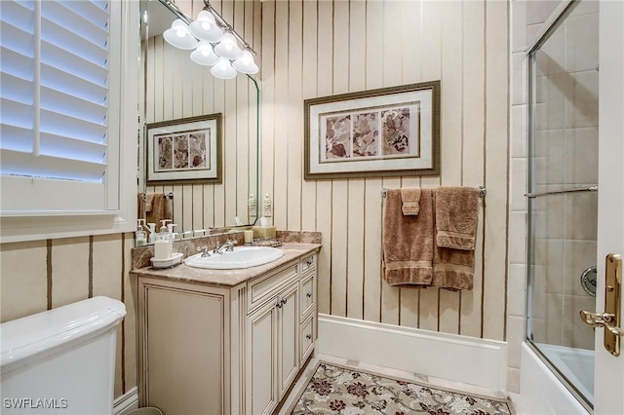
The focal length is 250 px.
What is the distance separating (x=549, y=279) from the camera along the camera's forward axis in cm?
148

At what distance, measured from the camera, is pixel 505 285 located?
1562mm

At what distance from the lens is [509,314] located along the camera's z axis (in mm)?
1549

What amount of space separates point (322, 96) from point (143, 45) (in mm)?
1149

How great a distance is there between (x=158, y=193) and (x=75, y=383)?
33.6 inches

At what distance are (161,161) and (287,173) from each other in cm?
93

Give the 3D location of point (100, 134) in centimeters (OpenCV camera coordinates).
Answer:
(-85, -29, 101)

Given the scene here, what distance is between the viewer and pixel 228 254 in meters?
1.54

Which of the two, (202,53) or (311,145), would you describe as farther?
(311,145)

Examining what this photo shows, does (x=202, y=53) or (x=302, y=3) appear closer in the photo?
(x=202, y=53)

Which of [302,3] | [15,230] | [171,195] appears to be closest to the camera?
[15,230]

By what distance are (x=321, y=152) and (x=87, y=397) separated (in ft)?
5.65

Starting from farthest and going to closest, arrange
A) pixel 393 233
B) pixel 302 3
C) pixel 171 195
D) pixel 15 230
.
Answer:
1. pixel 302 3
2. pixel 393 233
3. pixel 171 195
4. pixel 15 230

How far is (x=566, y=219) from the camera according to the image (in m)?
1.41

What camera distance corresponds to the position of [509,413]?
138 centimetres

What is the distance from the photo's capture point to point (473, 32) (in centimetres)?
159

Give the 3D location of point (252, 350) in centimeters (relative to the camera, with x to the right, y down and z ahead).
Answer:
(-26, 63, 111)

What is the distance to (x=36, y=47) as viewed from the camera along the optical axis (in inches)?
31.6

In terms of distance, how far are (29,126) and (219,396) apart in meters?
1.18

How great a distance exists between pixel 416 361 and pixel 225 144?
2013 mm

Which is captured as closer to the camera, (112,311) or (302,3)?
(112,311)

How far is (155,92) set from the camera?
1.29 meters

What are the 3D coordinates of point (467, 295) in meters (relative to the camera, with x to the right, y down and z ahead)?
(1.01, 0.57, 1.62)
